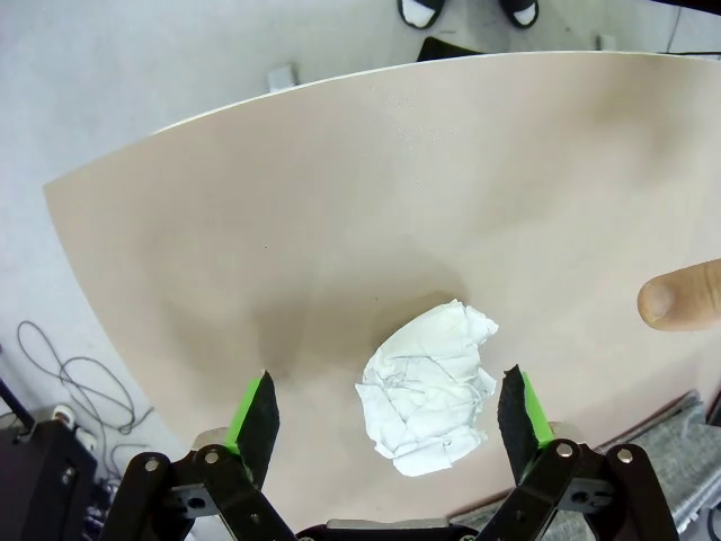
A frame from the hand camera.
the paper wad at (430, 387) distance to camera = 5in
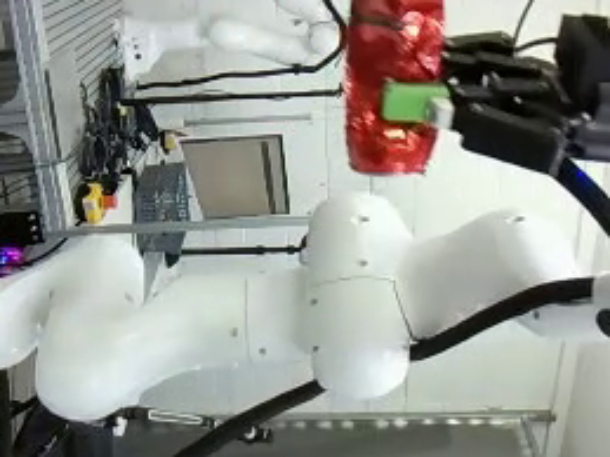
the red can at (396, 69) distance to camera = 20in
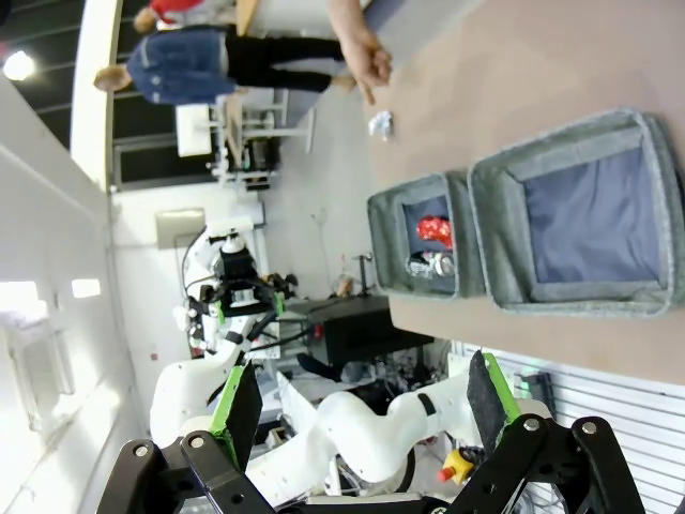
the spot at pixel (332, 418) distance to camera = 29in
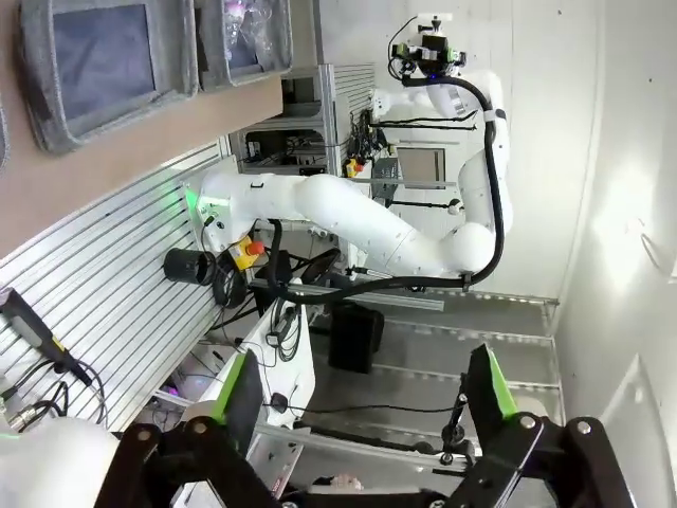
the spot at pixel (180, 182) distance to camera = 34in
